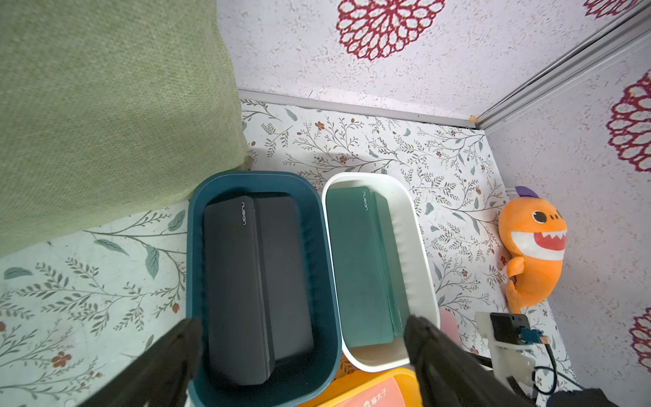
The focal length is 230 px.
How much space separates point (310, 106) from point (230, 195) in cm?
24.3

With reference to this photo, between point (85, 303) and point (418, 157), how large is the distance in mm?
572

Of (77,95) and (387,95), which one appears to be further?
(387,95)

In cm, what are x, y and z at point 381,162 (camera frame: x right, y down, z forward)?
(14.4, -7.3, 45.3)

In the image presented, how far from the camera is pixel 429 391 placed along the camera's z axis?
7.8cm

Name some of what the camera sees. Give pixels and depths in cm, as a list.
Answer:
- white bin (419, 253): 34.7 cm
- blue bin (192, 264): 24.2 cm

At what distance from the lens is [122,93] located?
0.126m

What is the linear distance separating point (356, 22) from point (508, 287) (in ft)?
1.765

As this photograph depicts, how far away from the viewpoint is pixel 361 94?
1.564 ft

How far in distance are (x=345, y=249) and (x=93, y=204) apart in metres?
0.265

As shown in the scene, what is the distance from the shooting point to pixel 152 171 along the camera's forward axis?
0.191 metres

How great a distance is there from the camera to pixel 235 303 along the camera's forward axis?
25.7 centimetres

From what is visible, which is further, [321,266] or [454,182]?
[454,182]

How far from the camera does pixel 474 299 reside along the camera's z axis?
422mm

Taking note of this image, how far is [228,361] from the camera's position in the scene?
0.804 feet

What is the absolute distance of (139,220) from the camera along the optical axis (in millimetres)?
291

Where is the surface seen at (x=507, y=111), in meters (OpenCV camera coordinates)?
(0.508, -0.216, 0.583)

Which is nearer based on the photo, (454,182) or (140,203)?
(140,203)
